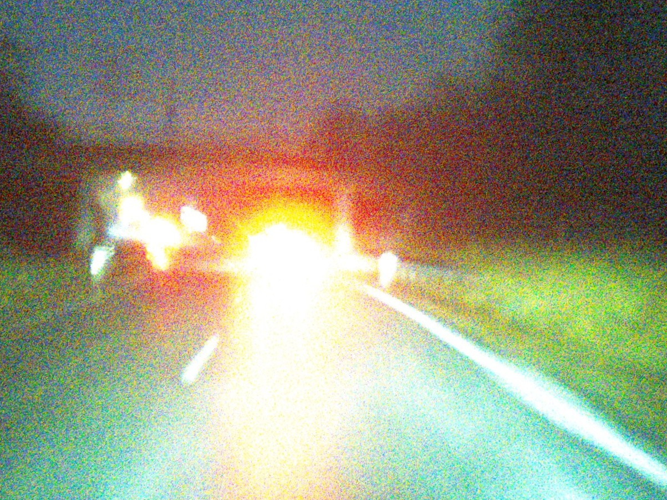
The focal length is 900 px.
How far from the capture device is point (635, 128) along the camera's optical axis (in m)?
21.7

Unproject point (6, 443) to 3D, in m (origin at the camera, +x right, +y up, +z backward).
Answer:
(-2.54, -1.43, -6.94)

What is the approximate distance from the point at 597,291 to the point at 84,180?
1382 inches

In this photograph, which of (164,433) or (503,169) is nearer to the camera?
(164,433)

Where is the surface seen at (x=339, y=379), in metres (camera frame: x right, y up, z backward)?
(0.06, -1.37, -9.95)

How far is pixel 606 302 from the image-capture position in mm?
17665

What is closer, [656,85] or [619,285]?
[619,285]

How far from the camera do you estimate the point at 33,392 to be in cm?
912

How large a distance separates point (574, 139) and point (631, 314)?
10.5 meters

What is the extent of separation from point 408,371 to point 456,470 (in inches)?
180

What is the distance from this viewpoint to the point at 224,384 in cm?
978

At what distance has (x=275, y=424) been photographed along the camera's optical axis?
7.55 m

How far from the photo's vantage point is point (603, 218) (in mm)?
23977

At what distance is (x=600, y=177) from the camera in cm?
2458

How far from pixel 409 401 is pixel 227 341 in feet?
17.6

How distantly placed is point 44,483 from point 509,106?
2934 cm

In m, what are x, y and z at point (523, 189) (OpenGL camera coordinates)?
(6.94, 2.10, -32.76)

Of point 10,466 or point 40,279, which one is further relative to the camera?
point 40,279

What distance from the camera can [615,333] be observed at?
15421 mm

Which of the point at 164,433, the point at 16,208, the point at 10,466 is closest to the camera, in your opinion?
the point at 10,466

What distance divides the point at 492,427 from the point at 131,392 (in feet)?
12.3

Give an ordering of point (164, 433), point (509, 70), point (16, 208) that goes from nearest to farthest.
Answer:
point (164, 433), point (509, 70), point (16, 208)

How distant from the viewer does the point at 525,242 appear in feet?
99.1
